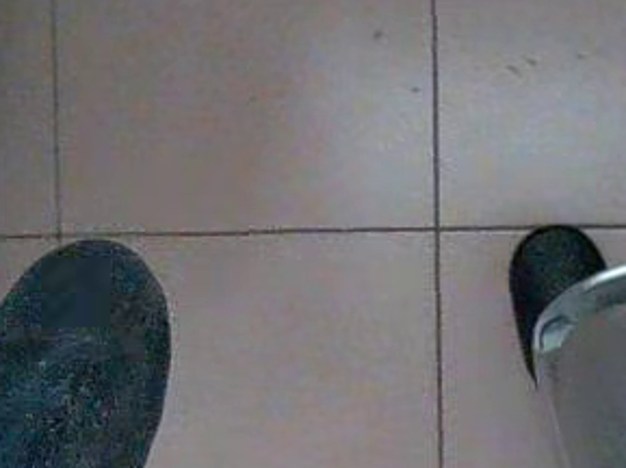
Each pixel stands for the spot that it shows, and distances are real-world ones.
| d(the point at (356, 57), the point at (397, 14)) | 41 mm |
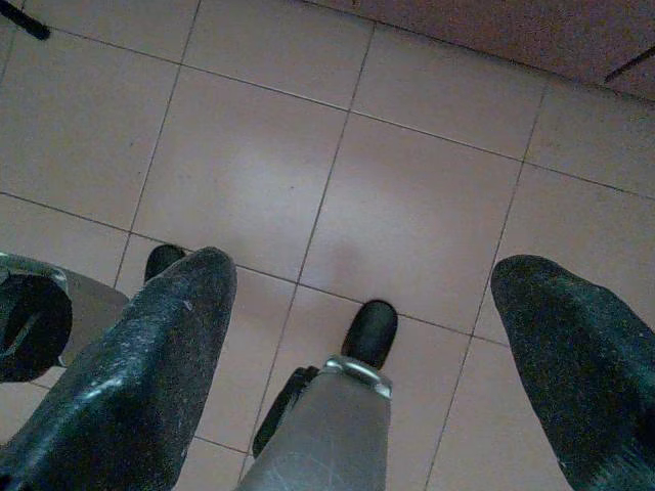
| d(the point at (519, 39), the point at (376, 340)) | 483 mm |
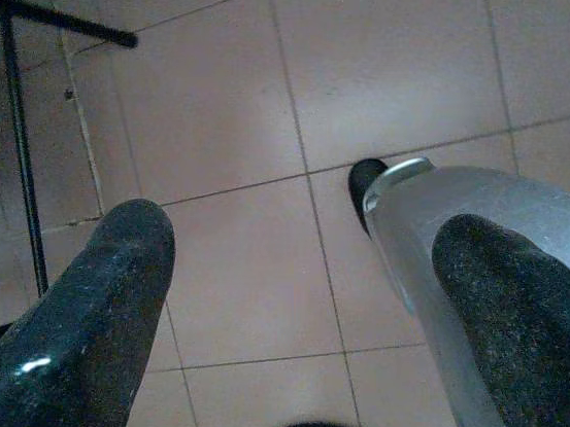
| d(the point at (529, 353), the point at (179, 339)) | 709 mm |
